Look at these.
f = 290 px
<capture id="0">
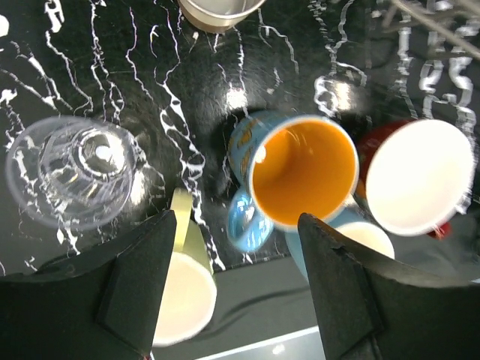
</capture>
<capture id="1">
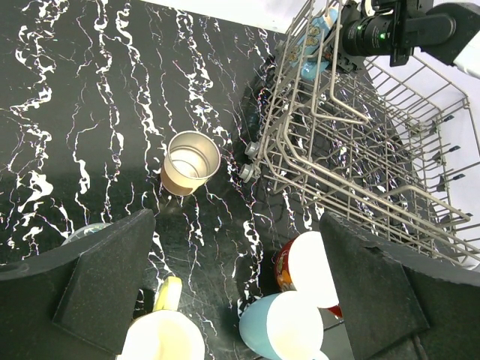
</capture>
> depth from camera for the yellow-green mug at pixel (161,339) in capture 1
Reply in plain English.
Looking through the camera, the yellow-green mug at pixel (161,339) in capture 1 is about 28.2 centimetres away.
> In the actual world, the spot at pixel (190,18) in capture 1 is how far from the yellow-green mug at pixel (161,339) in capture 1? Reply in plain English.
The Euclidean distance from the spot at pixel (190,18) in capture 1 to the yellow-green mug at pixel (161,339) in capture 1 measures 64.0 centimetres.
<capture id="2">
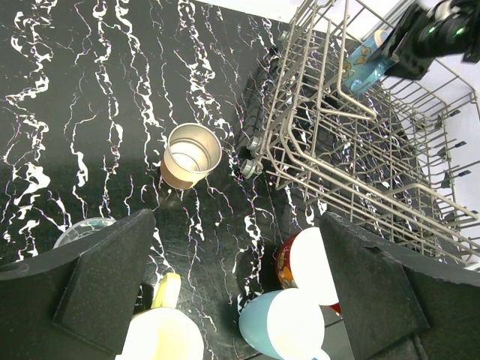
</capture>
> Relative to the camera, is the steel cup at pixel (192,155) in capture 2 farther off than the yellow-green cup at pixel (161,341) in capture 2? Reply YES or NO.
YES
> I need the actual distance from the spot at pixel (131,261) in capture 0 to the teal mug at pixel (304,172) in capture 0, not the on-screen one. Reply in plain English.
The actual distance between the spot at pixel (131,261) in capture 0 and the teal mug at pixel (304,172) in capture 0 is close to 21.2 centimetres.
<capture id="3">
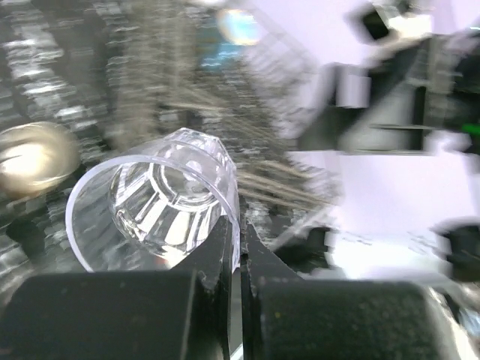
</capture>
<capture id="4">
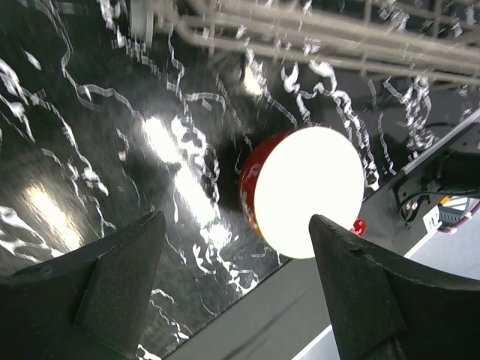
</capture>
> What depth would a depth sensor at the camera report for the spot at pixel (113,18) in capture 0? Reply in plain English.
In camera coordinates, the spot at pixel (113,18) in capture 0 has a depth of 26.2 centimetres.
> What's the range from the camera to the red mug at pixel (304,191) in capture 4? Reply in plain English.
The z-distance from the camera to the red mug at pixel (304,191) in capture 4 is 24.2 centimetres.
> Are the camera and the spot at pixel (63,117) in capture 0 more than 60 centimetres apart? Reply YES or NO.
NO
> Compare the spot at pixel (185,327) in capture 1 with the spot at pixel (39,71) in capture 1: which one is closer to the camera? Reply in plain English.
Between the spot at pixel (185,327) in capture 1 and the spot at pixel (39,71) in capture 1, the one more in the foreground is the spot at pixel (185,327) in capture 1.
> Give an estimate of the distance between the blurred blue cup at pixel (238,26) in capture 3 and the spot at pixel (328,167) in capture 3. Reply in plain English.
As the crow flies, the blurred blue cup at pixel (238,26) in capture 3 to the spot at pixel (328,167) in capture 3 is 46.7 centimetres.
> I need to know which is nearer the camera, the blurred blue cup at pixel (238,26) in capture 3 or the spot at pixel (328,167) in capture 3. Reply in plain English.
Comparing the blurred blue cup at pixel (238,26) in capture 3 with the spot at pixel (328,167) in capture 3, the nearer to the camera is the blurred blue cup at pixel (238,26) in capture 3.
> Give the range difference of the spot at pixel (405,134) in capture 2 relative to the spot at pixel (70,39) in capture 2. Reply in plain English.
The distance from the camera to the spot at pixel (405,134) in capture 2 minus the distance to the spot at pixel (70,39) in capture 2 comes out to 31.7 centimetres.
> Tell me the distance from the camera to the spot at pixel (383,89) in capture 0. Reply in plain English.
In camera coordinates, the spot at pixel (383,89) in capture 0 has a depth of 32.6 centimetres.
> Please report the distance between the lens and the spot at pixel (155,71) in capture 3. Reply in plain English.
The spot at pixel (155,71) in capture 3 has a depth from the camera of 64.4 centimetres.
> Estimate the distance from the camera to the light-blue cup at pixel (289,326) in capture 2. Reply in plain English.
The z-distance from the camera to the light-blue cup at pixel (289,326) in capture 2 is 36.8 centimetres.
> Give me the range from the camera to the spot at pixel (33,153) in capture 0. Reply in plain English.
The image puts the spot at pixel (33,153) in capture 0 at a depth of 28.0 centimetres.
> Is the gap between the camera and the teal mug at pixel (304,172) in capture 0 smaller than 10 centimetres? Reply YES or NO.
NO
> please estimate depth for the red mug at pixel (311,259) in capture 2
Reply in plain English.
In camera coordinates, the red mug at pixel (311,259) in capture 2 has a depth of 42.5 centimetres.
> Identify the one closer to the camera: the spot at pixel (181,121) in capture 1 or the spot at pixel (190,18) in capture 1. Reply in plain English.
When the spot at pixel (181,121) in capture 1 and the spot at pixel (190,18) in capture 1 are compared by distance to the camera, the closer is the spot at pixel (181,121) in capture 1.
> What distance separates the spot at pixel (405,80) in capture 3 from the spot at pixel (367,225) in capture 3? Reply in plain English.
The segment joining the spot at pixel (405,80) in capture 3 and the spot at pixel (367,225) in capture 3 has a length of 68.2 centimetres.
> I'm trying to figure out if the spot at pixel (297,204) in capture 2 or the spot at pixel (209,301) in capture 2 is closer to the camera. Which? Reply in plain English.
Between the spot at pixel (297,204) in capture 2 and the spot at pixel (209,301) in capture 2, the one that comes first in depth is the spot at pixel (209,301) in capture 2.
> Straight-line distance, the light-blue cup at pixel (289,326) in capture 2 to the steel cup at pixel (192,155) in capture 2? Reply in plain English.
The 3D distance between the light-blue cup at pixel (289,326) in capture 2 and the steel cup at pixel (192,155) in capture 2 comes to 28.1 centimetres.
